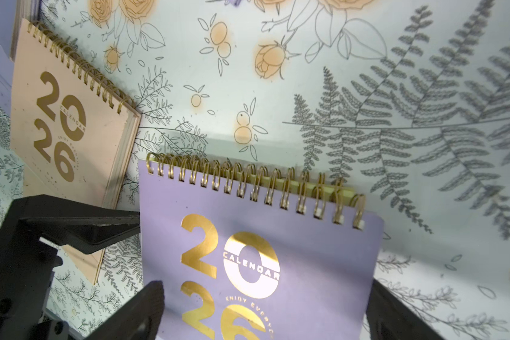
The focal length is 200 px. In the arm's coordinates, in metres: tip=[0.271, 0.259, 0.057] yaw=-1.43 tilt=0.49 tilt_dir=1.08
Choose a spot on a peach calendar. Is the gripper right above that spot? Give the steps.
Peach calendar: at (67, 134)
Where the gripper would land: (272, 271)
Gap right in the picture ≈ -0.205 m
Gap up in the picture ≈ 0.067 m
Picture right, in the arm's axes = (cos(yaw), sin(yaw)) = (cos(-1.43), sin(-1.43)) = (0.140, -0.990)
Picture up, in the arm's axes = (-sin(yaw), cos(yaw)) = (0.990, 0.140)
Move = gap right · picture right + gap up · picture up = -0.205 · (0.140, -0.990) + 0.067 · (0.990, 0.140) = (0.038, 0.212) m
New position = tip + move = (0.271, 0.259) + (0.038, 0.212) = (0.309, 0.471) m
Distance to move = √(0.038² + 0.212²) = 0.215 m
Lined up (within 0.02 m)? 0.215 ≥ 0.02, so no
